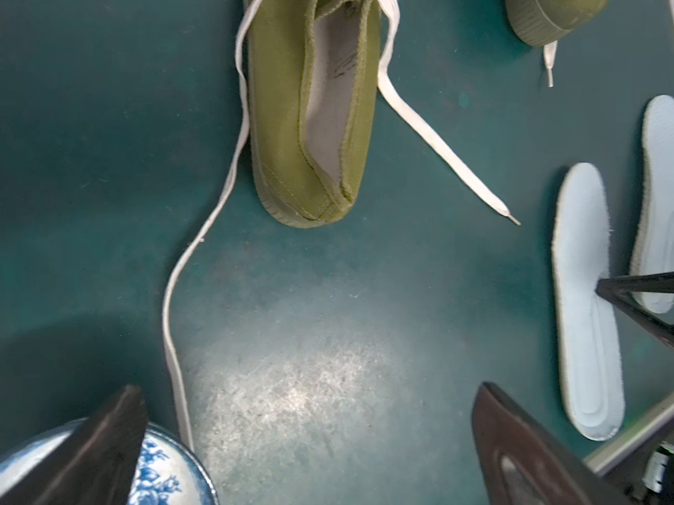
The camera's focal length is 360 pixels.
* **gripper lateral delta to the insole near (582, 231):** right: 277mm
* **jaw tips to the insole near (582, 231) forward along the gripper's axis:** 246mm
